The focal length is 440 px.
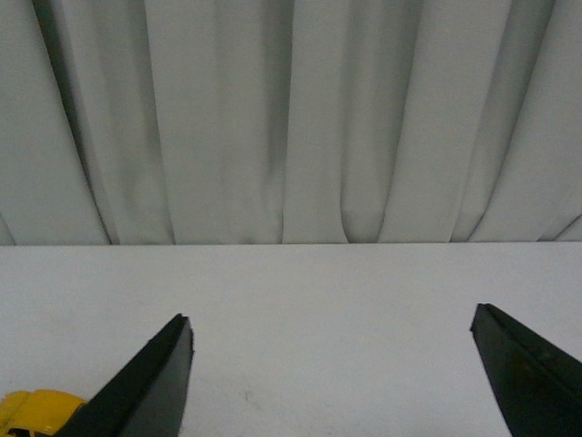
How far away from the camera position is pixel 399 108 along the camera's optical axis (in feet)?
1.56

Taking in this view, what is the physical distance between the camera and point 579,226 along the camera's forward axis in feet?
1.91

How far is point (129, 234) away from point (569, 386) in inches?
22.11

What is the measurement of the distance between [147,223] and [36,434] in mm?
298

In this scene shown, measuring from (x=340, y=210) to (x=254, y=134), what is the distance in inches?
5.86

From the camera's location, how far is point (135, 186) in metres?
0.53

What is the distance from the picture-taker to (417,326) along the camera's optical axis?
461mm

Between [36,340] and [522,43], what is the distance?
575 mm

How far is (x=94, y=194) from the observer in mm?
539

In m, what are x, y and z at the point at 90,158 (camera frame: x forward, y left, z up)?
(0.510, 0.239, 0.071)

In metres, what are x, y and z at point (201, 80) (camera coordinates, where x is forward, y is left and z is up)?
(0.435, 0.090, 0.138)

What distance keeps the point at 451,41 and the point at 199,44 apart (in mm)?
237

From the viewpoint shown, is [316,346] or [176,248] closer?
[316,346]

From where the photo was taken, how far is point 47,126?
0.47 m

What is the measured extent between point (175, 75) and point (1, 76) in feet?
0.59

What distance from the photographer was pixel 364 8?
0.41m

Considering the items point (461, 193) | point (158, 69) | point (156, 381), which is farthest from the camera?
point (461, 193)

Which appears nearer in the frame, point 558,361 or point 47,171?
point 558,361

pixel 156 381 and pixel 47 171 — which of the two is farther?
pixel 47 171

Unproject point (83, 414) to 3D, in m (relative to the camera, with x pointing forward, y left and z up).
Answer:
(0.067, 0.033, -0.031)

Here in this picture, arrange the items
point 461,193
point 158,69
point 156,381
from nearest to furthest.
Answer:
point 156,381 → point 158,69 → point 461,193

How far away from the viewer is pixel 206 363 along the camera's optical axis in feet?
1.35

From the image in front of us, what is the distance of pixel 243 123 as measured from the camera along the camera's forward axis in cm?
47.3
